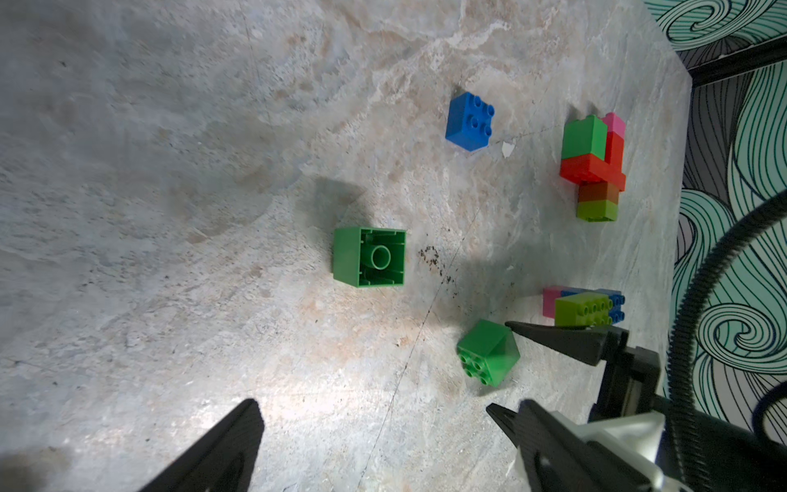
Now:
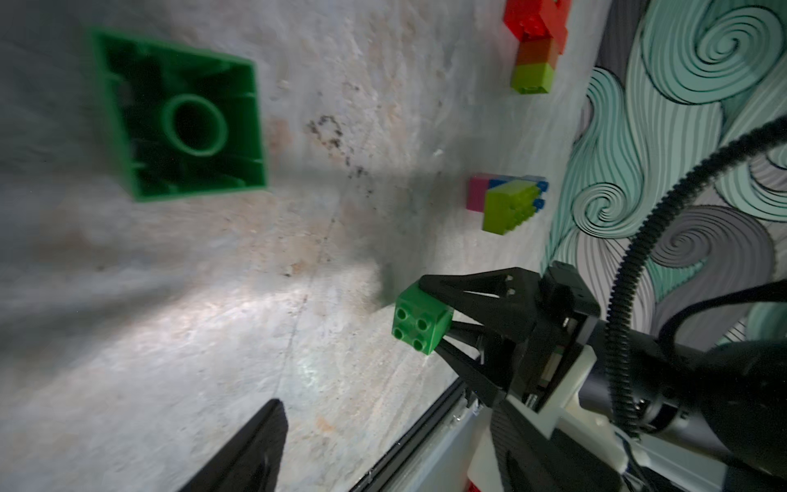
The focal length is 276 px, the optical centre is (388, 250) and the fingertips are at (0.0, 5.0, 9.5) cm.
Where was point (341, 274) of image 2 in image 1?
[432, 353]
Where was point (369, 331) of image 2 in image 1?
[451, 411]
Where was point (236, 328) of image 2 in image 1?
[363, 373]
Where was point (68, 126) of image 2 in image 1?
[323, 255]
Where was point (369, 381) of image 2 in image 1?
[449, 465]
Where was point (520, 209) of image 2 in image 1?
[591, 317]
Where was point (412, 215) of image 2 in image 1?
[489, 314]
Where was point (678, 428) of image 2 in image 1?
out of view
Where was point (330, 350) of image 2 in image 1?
[419, 418]
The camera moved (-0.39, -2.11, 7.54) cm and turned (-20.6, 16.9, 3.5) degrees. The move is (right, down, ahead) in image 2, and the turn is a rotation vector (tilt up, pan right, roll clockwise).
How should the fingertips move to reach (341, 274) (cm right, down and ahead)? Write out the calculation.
Same point in image 1: (432, 353)
Lens distortion: small, but non-square pixels can throw off triangulation
Depth ≈ 17.6 cm
Right of the camera = (x - centre x) × depth / focal length = (341 - 388) × 17.6 / 276 = -3.0 cm
Down from the camera = (y - centre y) × depth / focal length = (274 - 250) × 17.6 / 276 = 1.5 cm
Offset = (right, down, depth) - fingertips = (-3.0, 1.5, 17.6) - (0.0, 5.0, 9.5) = (-3.0, -3.5, 8.1) cm
If I closed now, would that point be between the fingertips? no
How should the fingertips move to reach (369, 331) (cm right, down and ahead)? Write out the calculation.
Same point in image 1: (451, 411)
Lens distortion: small, but non-square pixels can throw off triangulation
Depth ≈ 21.3 cm
Right of the camera ≈ -1.5 cm
Down from the camera ≈ 5.8 cm
Offset = (right, down, depth) - fingertips = (-1.5, 5.8, 21.3) - (0.0, 5.0, 9.5) = (-1.5, 0.8, 11.8) cm
If I closed now, would that point be between the fingertips? no
